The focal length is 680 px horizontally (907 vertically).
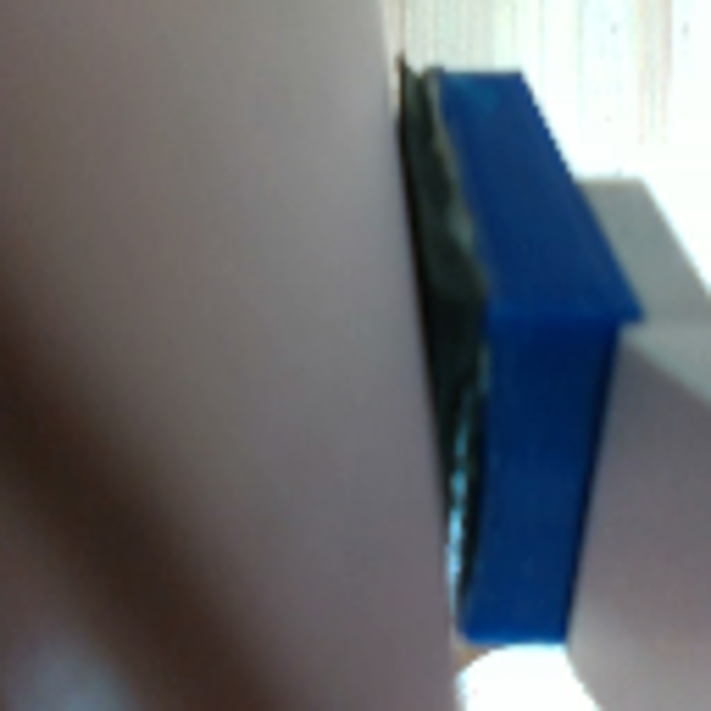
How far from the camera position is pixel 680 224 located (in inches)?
22.04

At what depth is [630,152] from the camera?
548mm

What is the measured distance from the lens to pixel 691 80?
0.53 metres

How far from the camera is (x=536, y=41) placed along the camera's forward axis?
0.53 metres

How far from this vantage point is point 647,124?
0.54 m

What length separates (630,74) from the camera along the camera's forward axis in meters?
0.53

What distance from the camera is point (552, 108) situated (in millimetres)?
545

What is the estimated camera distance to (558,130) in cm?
54.8

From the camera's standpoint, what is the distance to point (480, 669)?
2.238ft
